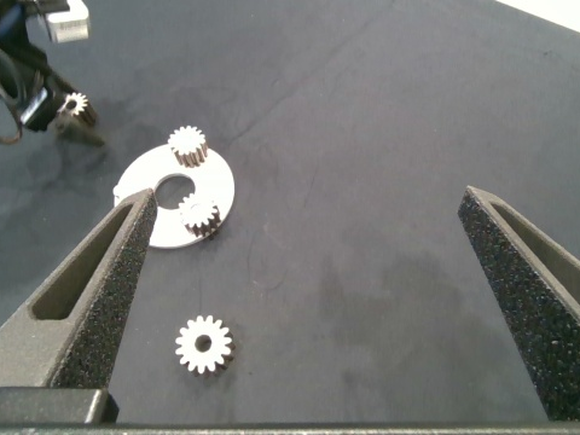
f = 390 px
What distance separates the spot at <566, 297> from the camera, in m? 0.083m
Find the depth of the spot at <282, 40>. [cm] 57.4cm
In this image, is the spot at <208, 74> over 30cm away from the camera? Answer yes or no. Yes
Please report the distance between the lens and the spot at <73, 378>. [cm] 6.9cm
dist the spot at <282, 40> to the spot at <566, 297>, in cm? 56.8cm
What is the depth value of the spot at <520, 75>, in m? 0.531m
